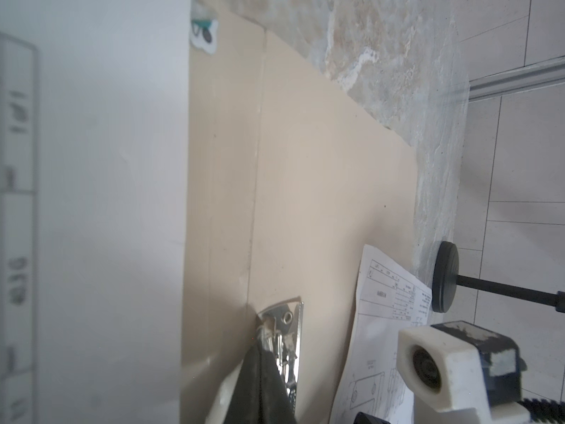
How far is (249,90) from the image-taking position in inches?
3.55

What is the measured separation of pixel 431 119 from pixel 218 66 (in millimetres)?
309

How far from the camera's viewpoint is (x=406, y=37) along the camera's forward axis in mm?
222

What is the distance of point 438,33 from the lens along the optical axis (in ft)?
0.998

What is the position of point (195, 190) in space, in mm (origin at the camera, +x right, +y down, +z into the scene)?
(-29, -6, 74)

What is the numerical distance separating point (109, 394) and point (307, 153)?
0.369 feet

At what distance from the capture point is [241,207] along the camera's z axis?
0.089 meters

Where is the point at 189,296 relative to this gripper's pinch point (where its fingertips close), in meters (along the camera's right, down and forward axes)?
(-0.019, -0.030, -0.017)

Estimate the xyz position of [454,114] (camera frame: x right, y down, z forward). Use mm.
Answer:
(275, -147, 427)

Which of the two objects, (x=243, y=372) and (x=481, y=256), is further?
(x=481, y=256)

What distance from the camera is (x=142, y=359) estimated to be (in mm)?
63

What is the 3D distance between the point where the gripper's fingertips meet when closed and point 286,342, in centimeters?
2.6

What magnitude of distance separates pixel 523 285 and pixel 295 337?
1.984 feet

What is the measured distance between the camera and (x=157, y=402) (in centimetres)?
6.7

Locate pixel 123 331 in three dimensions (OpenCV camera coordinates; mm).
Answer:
(-44, 31, 59)

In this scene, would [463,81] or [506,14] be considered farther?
[463,81]

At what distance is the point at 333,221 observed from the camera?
14.2 cm

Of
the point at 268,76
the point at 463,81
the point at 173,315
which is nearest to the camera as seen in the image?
the point at 173,315

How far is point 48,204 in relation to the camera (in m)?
0.047

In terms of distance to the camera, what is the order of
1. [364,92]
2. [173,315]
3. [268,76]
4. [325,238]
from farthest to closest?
[364,92]
[325,238]
[268,76]
[173,315]

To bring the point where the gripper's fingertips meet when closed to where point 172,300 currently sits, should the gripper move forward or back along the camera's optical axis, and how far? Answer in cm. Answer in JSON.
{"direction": "back", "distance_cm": 2.1}

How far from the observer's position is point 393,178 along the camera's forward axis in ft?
0.718

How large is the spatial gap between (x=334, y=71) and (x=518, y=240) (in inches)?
23.18

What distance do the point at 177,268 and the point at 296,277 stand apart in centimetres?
6.3

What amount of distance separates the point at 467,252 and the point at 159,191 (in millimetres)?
667

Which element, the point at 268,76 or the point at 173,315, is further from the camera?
the point at 268,76

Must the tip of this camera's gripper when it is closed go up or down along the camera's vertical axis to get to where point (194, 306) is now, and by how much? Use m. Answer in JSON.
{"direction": "up", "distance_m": 0.026}
